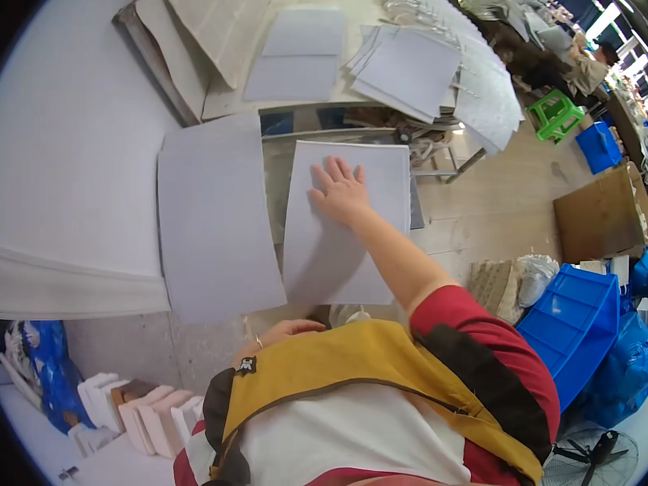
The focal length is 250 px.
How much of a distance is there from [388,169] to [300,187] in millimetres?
204

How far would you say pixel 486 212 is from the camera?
149.1 cm

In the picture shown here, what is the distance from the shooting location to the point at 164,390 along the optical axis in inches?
39.63

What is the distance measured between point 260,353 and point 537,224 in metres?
2.423

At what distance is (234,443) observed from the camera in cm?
19.2

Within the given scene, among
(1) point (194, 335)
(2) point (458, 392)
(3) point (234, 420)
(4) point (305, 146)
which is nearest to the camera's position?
(2) point (458, 392)

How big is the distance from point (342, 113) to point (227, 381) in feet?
3.958

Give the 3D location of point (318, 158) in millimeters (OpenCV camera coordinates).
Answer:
(-15, -190, 542)

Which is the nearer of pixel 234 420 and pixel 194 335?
pixel 234 420

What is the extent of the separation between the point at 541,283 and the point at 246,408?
4.472 ft

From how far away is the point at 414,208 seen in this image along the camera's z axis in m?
0.529

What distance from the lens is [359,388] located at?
211mm

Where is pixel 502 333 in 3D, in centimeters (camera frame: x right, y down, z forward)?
(18.1, 9.5, 19.4)

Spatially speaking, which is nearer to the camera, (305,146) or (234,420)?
(234,420)

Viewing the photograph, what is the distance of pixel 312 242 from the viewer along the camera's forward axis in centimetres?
51.2

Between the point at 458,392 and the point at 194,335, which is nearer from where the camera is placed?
the point at 458,392

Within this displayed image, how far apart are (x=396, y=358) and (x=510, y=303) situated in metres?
1.147

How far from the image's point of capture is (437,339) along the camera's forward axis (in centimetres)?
22.0

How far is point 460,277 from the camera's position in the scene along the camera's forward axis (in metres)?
1.255

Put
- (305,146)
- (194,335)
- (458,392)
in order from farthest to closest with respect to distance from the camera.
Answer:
(194,335) → (305,146) → (458,392)

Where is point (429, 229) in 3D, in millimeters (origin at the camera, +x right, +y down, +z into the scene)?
(589, -72, 1309)

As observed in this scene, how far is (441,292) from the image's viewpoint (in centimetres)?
30.6

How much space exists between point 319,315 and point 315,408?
3.226 feet
